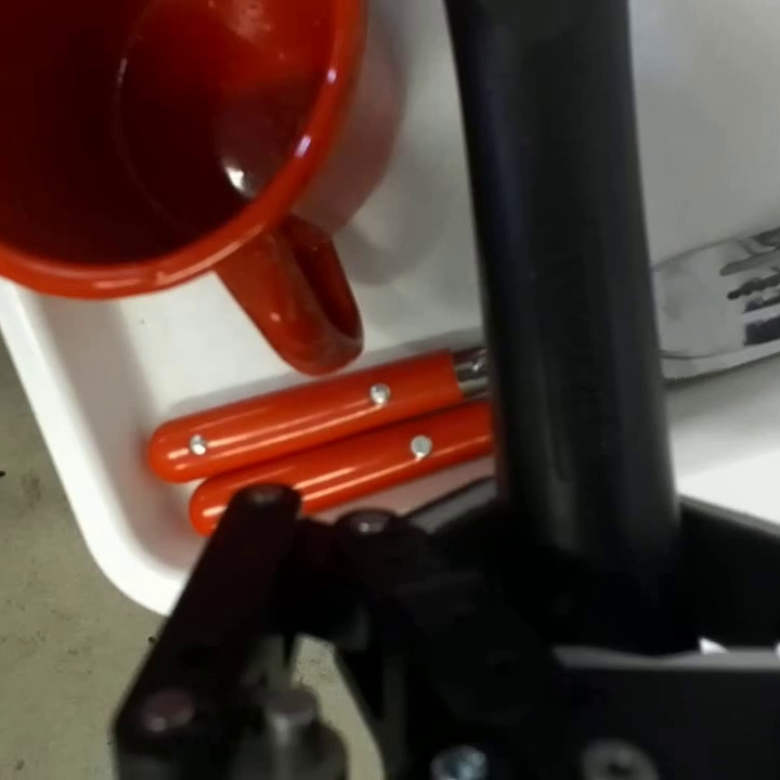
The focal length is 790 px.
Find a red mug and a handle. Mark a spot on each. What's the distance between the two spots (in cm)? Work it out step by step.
Red mug: at (130, 144), depth ≈ 21.2 cm
Handle: at (270, 426), depth ≈ 20.9 cm
Difference across the image ≈ 8.4 cm
Depth difference = 21.2 - 20.9 = 0.3 cm
Distance = √(difference across the image² + depth difference²) = √(8.4² + 0.3²) = 8.4 cm
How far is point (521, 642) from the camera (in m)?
0.094
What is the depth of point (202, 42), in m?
0.206
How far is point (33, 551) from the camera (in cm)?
109.7
